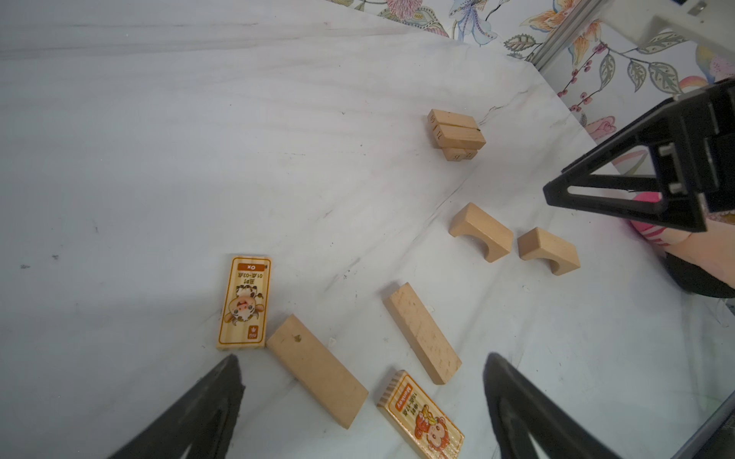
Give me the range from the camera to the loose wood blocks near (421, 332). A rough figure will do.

214 millimetres.

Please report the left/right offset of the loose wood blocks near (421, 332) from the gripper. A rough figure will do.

50 millimetres right.

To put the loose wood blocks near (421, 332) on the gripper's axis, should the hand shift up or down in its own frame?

Down.

